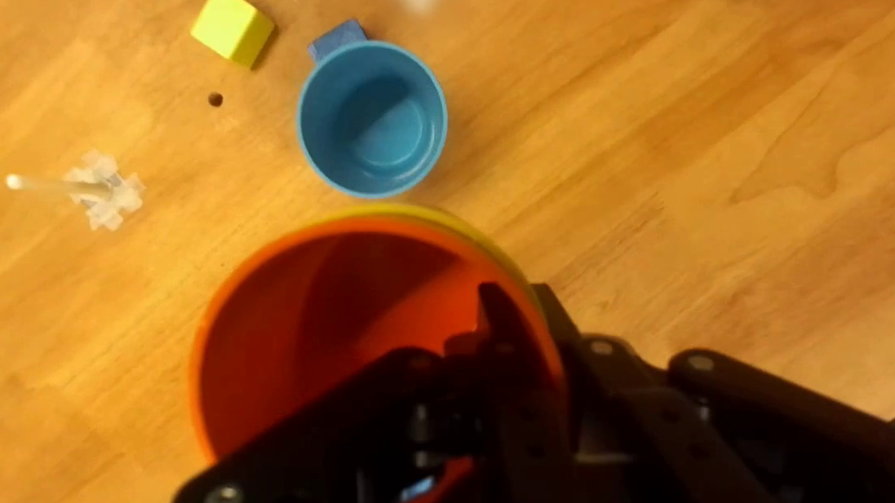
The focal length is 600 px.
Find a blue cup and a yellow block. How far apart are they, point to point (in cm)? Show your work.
Blue cup: pixel (373, 120), depth ≈ 38.5 cm
Yellow block: pixel (228, 26), depth ≈ 35.3 cm
Offset across the image ≈ 9.7 cm
Depth offset = 38.5 - 35.3 = 3.2 cm
Straight-line distance = sqrt(offset across the image^2 + depth offset^2) = sqrt(9.7^2 + 3.2^2) = 10.2 cm
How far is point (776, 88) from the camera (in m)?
0.371
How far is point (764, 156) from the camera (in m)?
0.378
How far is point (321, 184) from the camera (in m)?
0.396
